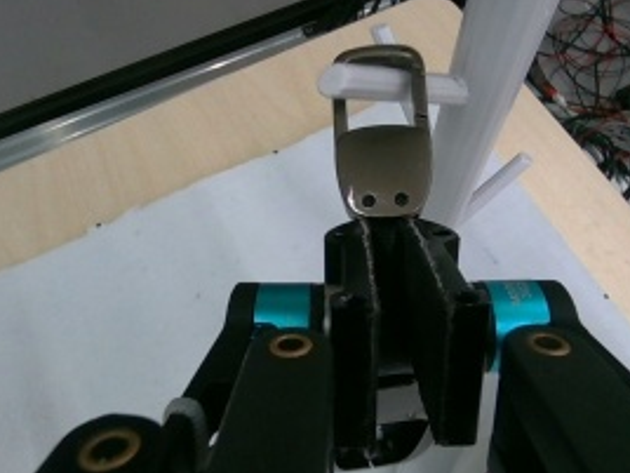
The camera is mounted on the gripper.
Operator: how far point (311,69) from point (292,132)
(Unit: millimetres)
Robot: 64 millimetres.
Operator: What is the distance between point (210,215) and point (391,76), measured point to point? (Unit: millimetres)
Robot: 209 millimetres.
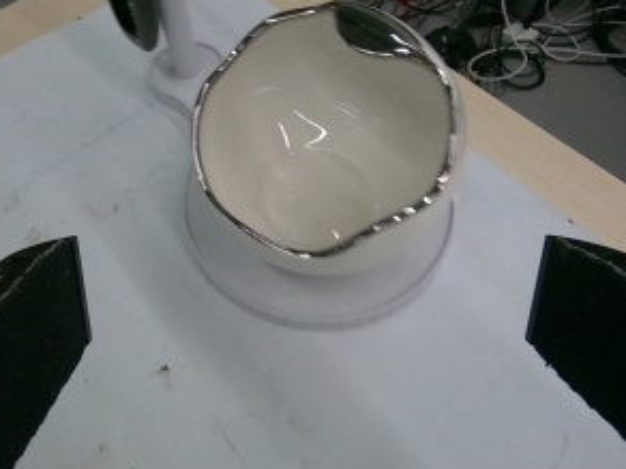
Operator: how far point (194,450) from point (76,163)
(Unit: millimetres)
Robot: 209 millimetres.
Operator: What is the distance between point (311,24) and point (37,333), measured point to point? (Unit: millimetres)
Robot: 206 millimetres.
